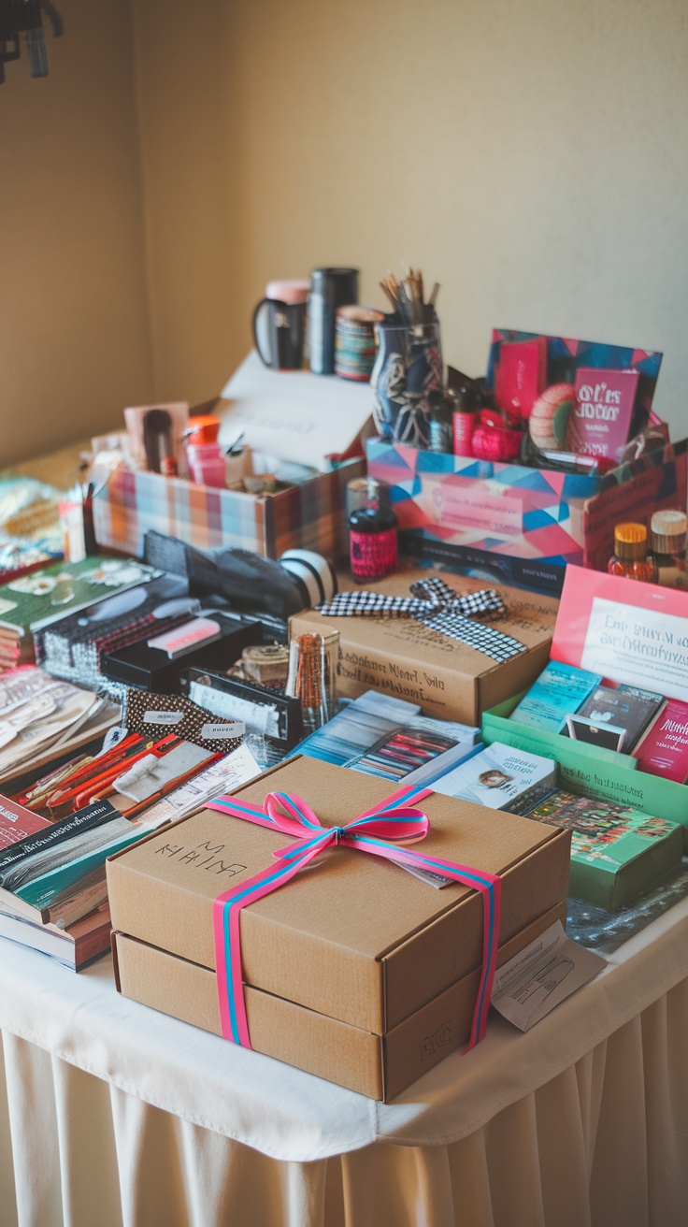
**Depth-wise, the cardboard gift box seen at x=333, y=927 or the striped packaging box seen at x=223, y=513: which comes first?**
The cardboard gift box is closer to the camera.

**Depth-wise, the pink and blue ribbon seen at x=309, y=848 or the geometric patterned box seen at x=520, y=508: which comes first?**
The pink and blue ribbon is closer to the camera.

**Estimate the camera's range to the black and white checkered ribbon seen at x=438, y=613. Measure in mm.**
About 1703 millimeters from the camera.

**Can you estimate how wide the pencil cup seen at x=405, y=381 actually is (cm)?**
My estimate is 7.3 centimeters.

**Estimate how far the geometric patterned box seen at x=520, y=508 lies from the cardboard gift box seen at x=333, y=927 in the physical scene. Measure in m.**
About 0.630 meters.

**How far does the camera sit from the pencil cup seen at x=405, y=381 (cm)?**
Estimated at 183.2 centimeters.

